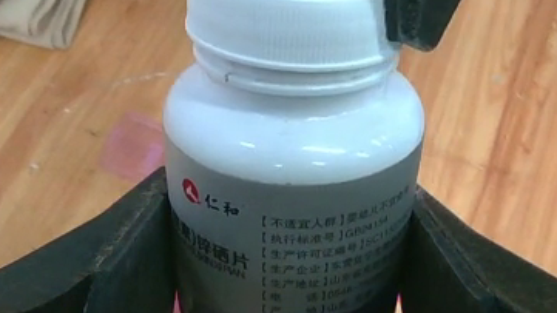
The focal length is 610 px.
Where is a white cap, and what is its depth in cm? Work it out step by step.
Pixel: (287, 5)
Endpoints: (189, 5), (381, 5)
Size in pixels = 381 - 189 = 192 px
Real size ≈ 3.0 cm
Distance from the camera = focal length * real size / size in pixels = 610 * 3.0 / 192 = 9.5 cm
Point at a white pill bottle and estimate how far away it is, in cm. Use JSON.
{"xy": [293, 117], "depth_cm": 9.5}
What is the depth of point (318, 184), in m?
0.095
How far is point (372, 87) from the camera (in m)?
0.098
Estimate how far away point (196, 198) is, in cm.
10.3
